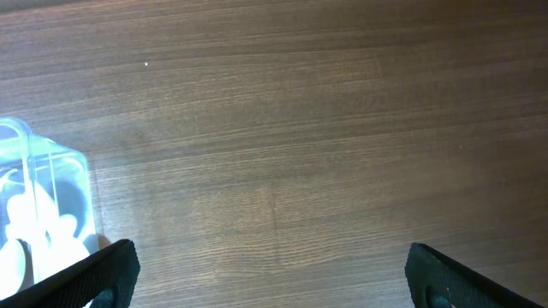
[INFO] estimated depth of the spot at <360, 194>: 33.7 cm
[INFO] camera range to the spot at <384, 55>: 37.2 cm
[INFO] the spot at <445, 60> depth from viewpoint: 37.4 cm
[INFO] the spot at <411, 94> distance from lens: 36.3 cm
